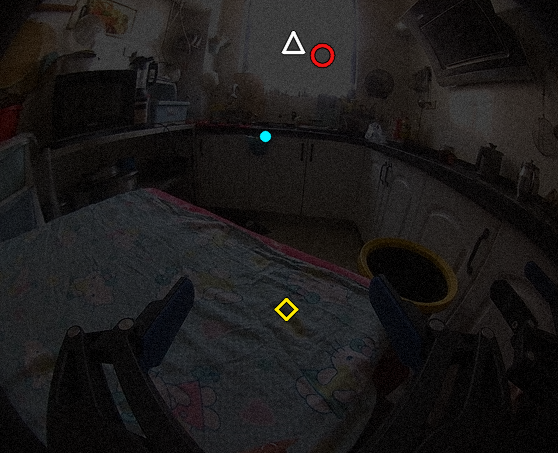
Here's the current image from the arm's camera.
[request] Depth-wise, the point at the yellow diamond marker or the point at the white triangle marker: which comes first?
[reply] point at the yellow diamond marker
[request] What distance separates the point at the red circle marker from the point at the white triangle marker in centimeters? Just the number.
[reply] 31.6
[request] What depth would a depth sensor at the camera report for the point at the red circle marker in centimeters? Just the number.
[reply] 160.5
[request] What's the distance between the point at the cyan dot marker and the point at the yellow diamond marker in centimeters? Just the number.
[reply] 134.9
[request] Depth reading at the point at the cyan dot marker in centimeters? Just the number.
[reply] 140.9
